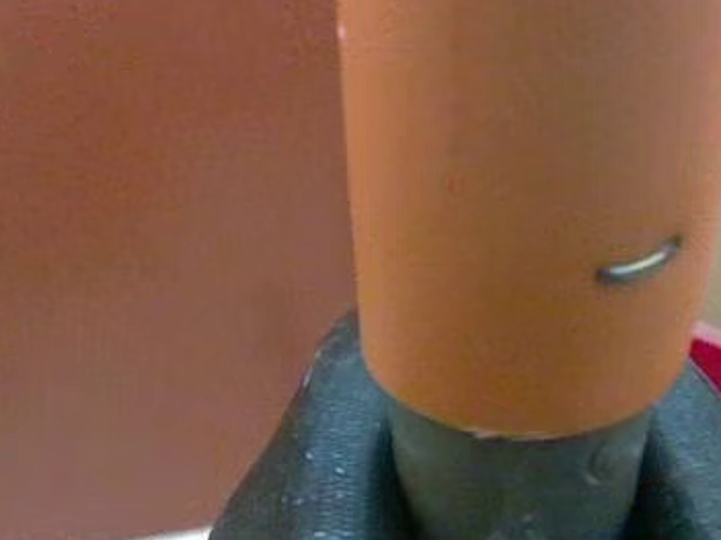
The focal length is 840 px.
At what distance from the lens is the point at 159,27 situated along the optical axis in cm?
87.3

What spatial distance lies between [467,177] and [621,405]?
19mm

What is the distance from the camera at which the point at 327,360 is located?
0.076m

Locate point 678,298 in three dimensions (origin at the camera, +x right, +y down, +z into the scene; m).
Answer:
(0.022, 0.002, 0.056)

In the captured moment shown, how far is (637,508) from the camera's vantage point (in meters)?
0.065

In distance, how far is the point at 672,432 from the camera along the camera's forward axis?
0.066 meters

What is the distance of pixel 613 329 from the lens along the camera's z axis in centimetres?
5.5

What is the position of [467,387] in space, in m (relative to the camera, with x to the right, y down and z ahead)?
(0.007, 0.008, 0.056)

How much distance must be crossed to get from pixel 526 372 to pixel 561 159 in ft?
0.048

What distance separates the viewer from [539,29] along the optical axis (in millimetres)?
52

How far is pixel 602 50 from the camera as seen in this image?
53 millimetres

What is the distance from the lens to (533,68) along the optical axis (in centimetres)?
5.3

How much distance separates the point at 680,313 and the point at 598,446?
0.011 meters

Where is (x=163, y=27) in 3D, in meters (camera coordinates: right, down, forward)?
(-0.199, -0.246, 0.873)

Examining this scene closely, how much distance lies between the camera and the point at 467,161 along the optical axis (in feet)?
0.188
